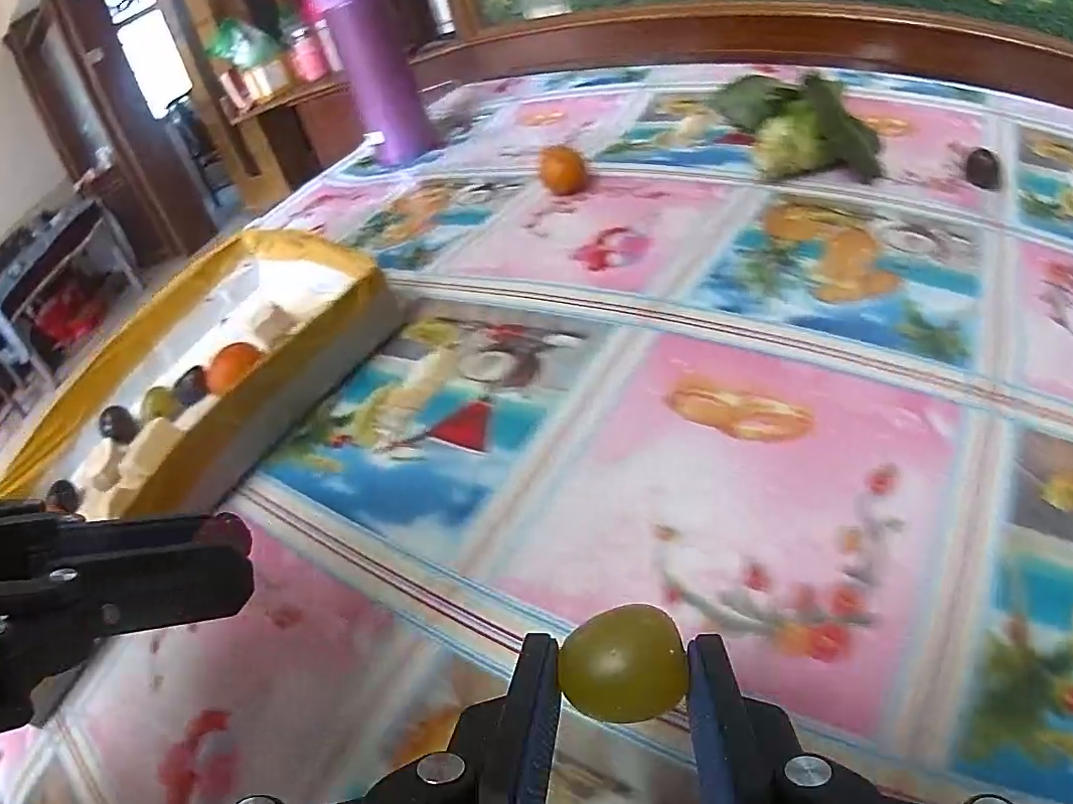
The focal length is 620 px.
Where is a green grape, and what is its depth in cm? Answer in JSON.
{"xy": [624, 664], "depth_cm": 11.0}
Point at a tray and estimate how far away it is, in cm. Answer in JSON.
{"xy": [362, 283], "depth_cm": 26.3}
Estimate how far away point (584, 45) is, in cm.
110.7
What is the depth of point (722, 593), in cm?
17.5
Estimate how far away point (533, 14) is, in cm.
112.7
